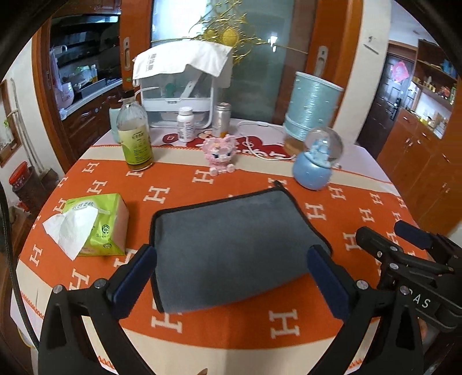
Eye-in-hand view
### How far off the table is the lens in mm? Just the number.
273

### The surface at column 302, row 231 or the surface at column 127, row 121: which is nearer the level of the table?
surface at column 302, row 231

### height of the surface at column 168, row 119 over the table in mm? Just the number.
22

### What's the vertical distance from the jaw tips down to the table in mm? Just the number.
154

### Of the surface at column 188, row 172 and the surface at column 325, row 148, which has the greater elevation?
surface at column 325, row 148

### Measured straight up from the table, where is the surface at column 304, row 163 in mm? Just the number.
59

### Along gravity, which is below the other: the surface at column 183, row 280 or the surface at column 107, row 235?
surface at column 183, row 280

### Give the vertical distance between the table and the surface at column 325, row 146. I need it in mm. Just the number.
112

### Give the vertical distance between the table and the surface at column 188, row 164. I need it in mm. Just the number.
0

